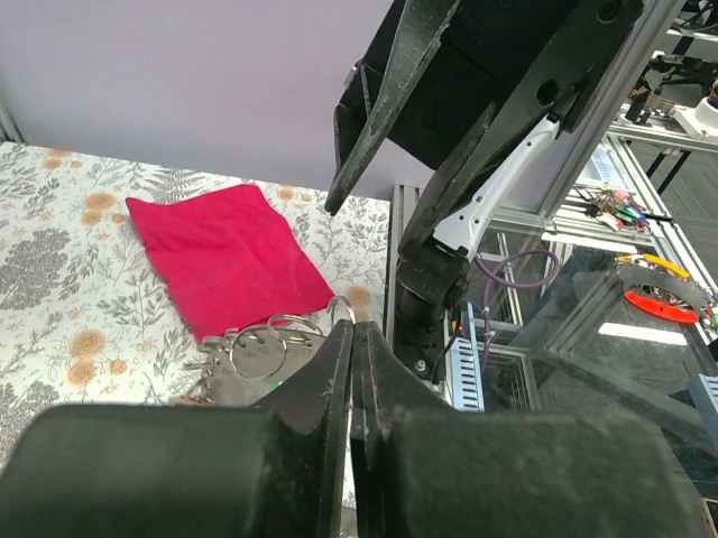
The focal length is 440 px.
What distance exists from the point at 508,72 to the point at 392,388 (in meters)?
0.153

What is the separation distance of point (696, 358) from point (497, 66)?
2.285 ft

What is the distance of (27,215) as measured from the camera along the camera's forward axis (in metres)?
0.664

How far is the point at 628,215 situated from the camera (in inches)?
34.85

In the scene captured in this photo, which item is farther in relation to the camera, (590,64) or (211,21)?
(211,21)

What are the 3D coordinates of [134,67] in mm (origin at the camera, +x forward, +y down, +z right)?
(714, -343, -377)

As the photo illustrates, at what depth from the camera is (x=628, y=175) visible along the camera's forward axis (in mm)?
1004

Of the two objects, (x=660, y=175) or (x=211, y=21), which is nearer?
(x=211, y=21)

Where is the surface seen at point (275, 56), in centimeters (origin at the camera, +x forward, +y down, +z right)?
(68.4, -34.5, -13.6)

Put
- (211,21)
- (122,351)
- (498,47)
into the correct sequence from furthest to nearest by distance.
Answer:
(211,21) > (122,351) > (498,47)

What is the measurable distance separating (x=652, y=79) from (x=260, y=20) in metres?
0.993

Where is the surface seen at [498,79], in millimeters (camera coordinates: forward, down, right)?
(183, -83, 58)

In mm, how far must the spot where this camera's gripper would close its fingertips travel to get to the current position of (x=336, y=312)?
475

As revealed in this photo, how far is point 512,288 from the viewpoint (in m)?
0.706

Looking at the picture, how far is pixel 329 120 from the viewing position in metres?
0.755

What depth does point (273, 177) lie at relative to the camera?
2.778ft

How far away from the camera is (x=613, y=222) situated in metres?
0.869

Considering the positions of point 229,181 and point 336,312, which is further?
point 229,181

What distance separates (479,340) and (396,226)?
9.80 inches

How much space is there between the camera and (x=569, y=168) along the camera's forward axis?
771 millimetres

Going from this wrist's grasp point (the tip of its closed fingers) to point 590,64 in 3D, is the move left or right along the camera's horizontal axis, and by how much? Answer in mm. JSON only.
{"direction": "right", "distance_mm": 86}

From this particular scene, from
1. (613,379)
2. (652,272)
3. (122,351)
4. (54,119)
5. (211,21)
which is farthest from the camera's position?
(54,119)

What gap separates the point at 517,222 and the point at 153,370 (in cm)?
66.5

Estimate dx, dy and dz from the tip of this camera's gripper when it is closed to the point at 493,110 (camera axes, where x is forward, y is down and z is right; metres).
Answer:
(0.012, -0.080, 0.053)

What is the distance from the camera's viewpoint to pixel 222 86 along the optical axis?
72.6 centimetres

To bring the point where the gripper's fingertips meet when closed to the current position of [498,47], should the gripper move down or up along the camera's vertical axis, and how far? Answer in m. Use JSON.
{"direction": "up", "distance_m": 0.111}

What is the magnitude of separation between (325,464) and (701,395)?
0.764 meters
